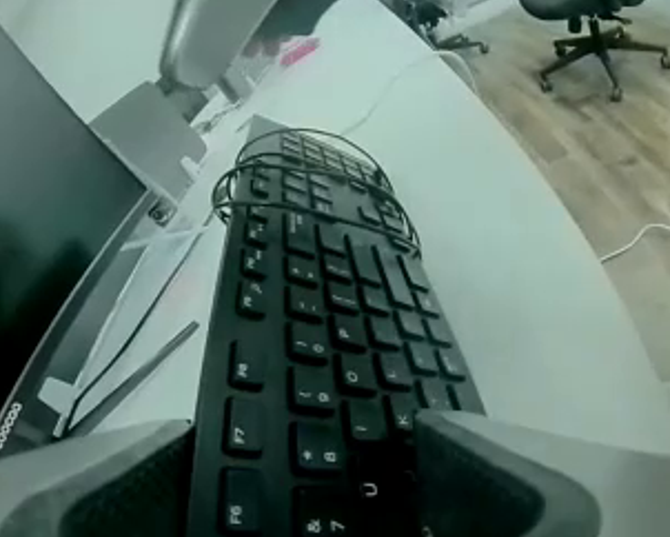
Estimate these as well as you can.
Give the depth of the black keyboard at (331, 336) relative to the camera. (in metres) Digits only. 0.12
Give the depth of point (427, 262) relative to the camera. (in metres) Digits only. 0.22
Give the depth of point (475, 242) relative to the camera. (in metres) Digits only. 0.21
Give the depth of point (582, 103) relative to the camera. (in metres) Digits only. 1.42
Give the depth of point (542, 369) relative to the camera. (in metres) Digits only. 0.14
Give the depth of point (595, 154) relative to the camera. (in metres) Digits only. 1.20
